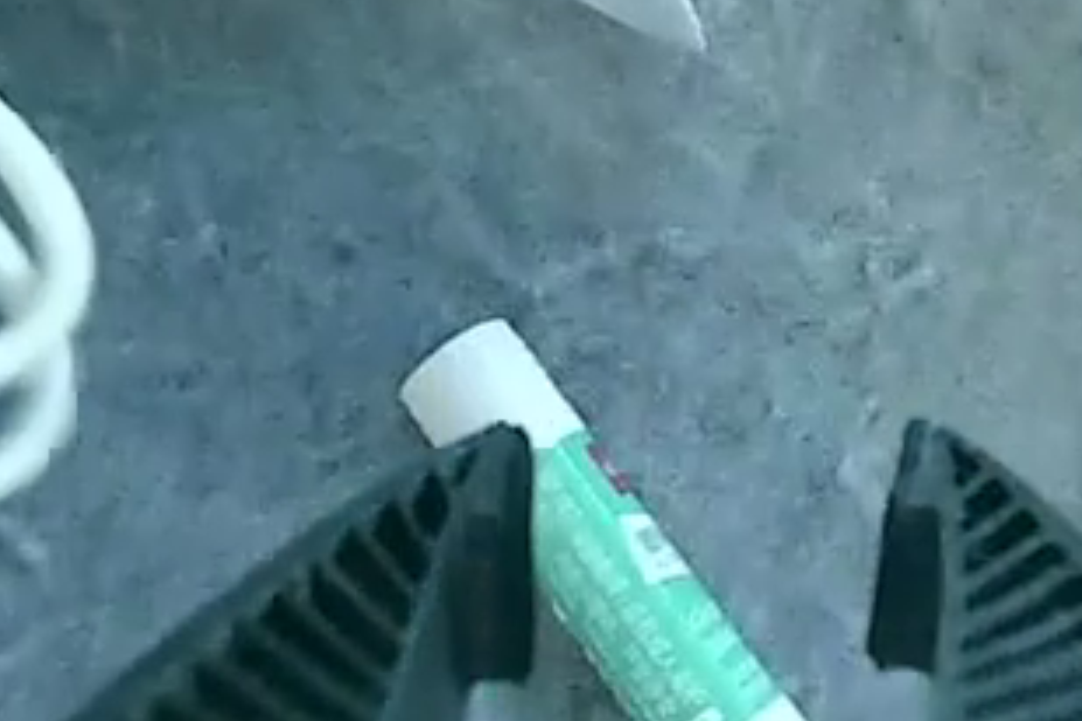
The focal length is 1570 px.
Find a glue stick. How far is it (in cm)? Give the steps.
Position in the image: (618, 635)
Endpoints: (562, 621), (671, 539)
Apparent size = √((671 - 562)² + (621 - 539)²) = 136 px
Real size ≈ 1.9 cm
Distance = focal length × real size / apparent size = 1570 × 1.9 / 136 = 21.9 cm
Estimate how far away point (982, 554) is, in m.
0.111
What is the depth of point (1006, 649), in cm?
10.0
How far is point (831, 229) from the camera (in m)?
0.275
